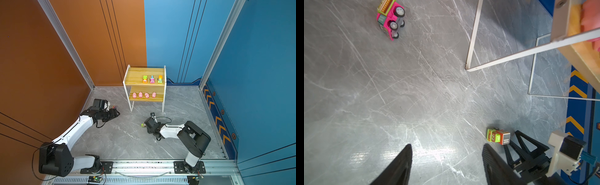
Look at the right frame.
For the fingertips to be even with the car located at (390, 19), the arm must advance 0.116 metres.
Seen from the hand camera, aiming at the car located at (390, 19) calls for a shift up.
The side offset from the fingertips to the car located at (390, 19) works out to 0.081 metres to the left.
